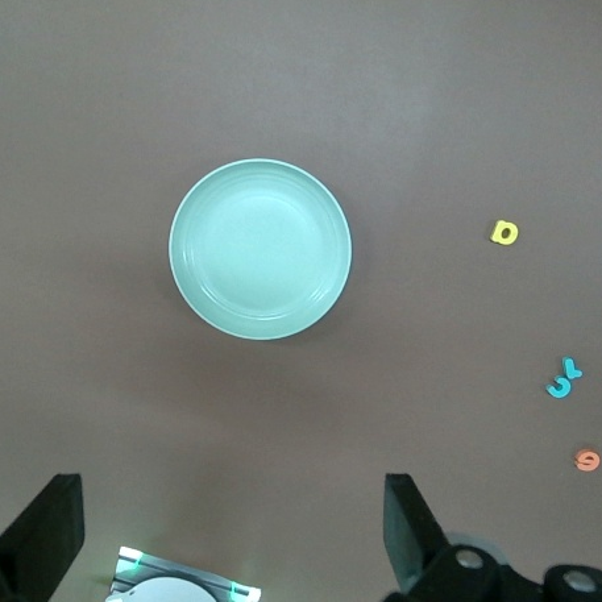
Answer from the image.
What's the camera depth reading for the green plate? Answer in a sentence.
The depth is 57 centimetres.
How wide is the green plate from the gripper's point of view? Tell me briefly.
Close to 20 centimetres.
